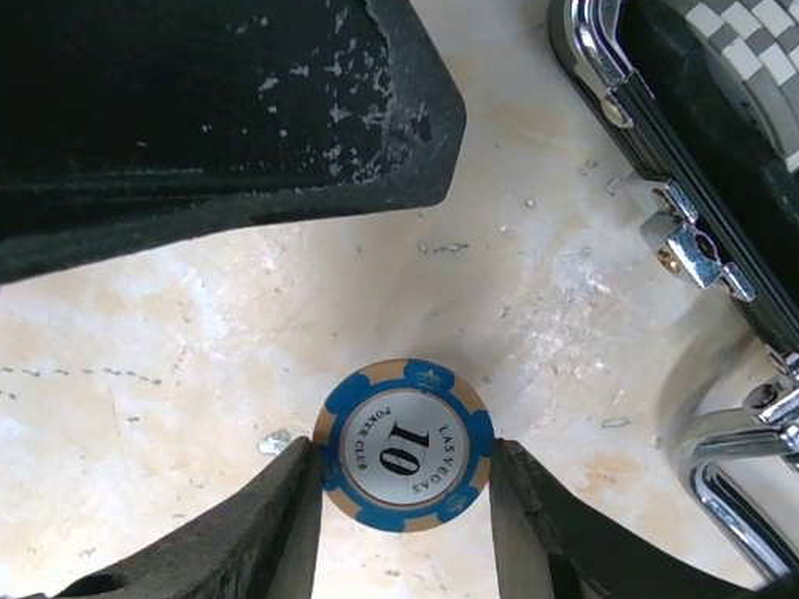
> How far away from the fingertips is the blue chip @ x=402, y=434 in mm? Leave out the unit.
4
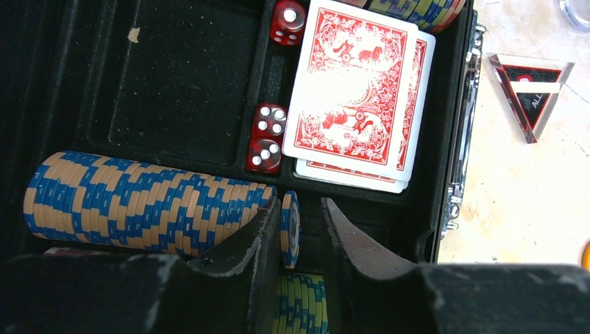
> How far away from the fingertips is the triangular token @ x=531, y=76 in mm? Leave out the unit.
208
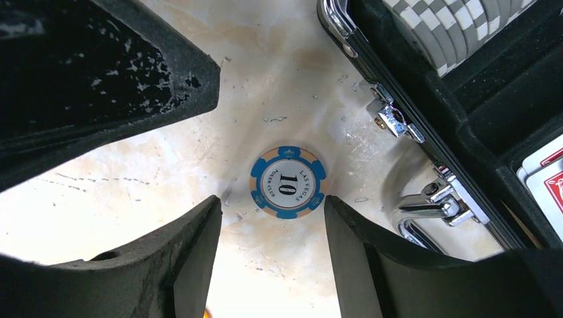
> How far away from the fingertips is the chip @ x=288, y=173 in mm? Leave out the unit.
16
